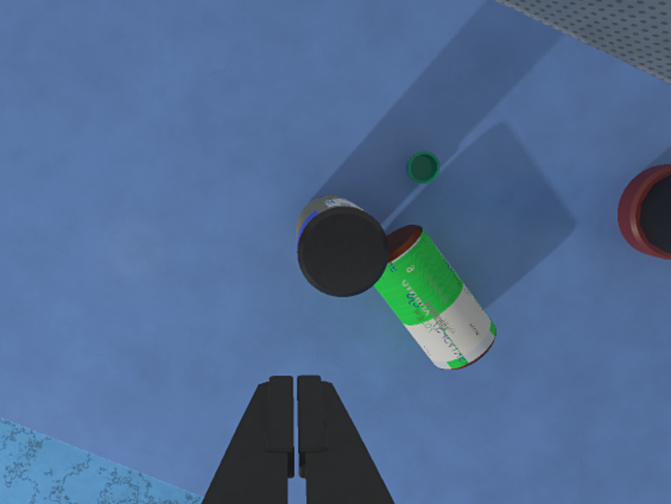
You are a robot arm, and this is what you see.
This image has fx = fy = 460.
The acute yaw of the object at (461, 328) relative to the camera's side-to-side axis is 53°.
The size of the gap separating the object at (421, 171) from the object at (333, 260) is 56 mm.
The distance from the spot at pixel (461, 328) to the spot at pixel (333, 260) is 146 mm.
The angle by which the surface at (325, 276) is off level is 0°.
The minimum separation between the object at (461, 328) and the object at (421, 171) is 39 mm.
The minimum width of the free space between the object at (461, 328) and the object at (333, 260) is 5 mm.
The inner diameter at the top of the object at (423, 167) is 25 mm.
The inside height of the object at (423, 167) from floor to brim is 12 mm.
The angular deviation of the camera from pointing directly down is 12°.
